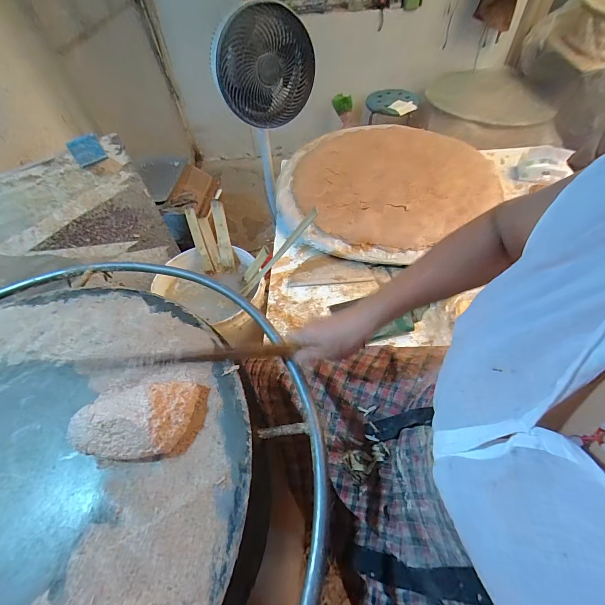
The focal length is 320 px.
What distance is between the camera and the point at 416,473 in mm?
406

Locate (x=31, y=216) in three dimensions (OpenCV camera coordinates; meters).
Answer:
(-0.630, -0.199, 0.743)

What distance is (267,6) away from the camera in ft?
2.592

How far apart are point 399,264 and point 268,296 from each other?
13.51 inches

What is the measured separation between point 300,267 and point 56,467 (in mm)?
617

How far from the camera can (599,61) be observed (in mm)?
1487

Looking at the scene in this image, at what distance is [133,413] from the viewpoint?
1.270 ft

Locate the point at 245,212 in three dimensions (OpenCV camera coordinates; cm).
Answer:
(-36.6, -57.9, 204.1)

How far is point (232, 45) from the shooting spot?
81.8cm

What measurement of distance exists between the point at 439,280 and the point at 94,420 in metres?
0.465

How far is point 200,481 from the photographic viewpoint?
390 mm

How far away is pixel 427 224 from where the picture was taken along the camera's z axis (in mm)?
851

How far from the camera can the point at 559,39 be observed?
5.152 ft

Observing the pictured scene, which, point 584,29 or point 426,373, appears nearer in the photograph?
point 426,373

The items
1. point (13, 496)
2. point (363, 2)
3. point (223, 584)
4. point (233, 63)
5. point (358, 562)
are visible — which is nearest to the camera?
point (223, 584)

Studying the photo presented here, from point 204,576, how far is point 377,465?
277 mm

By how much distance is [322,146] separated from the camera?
1.120m

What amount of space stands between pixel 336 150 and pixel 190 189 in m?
0.658

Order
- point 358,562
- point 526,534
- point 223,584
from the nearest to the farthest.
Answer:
1. point 526,534
2. point 223,584
3. point 358,562

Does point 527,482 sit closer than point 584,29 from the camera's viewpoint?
Yes

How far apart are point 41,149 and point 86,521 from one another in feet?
4.035

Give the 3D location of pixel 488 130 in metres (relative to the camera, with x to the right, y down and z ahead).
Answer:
(0.969, -0.893, 1.657)

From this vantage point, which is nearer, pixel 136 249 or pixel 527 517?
pixel 527 517
